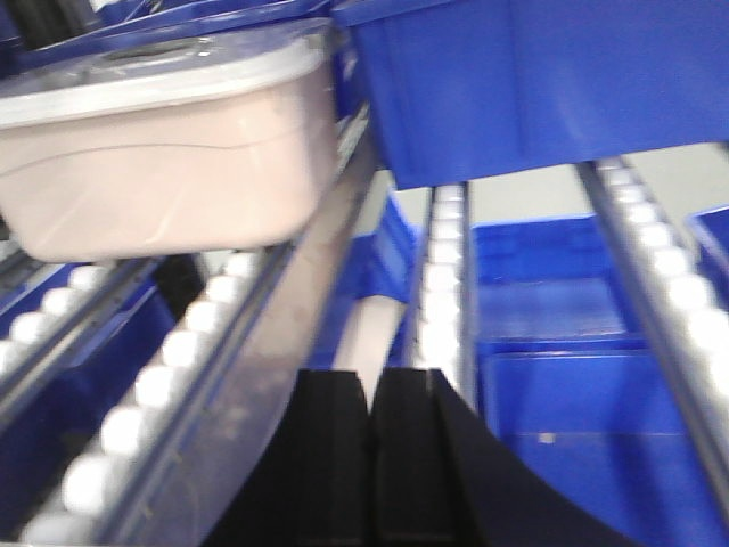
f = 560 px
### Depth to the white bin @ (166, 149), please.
About 39.9 centimetres.

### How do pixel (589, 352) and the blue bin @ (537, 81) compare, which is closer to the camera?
Should be the blue bin @ (537, 81).

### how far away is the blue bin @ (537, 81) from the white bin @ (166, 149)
My estimate is 29.3 centimetres.

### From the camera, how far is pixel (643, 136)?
Estimated at 48.4 centimetres.

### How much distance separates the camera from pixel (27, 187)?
43.6 centimetres from the camera.

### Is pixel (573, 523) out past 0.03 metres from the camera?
yes

